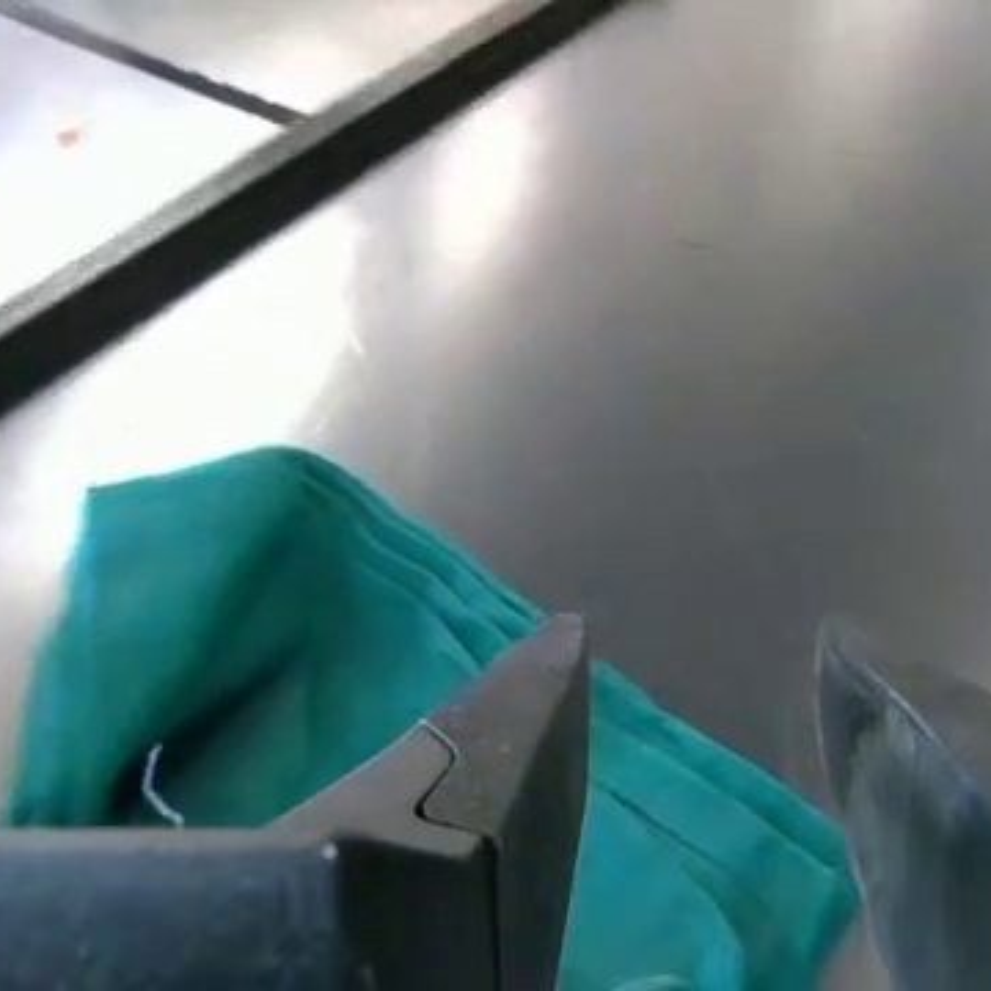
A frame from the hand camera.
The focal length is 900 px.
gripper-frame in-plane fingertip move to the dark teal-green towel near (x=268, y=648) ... left 10.4 centimeters, down 5.7 centimeters
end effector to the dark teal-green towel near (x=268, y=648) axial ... 10.5 centimeters
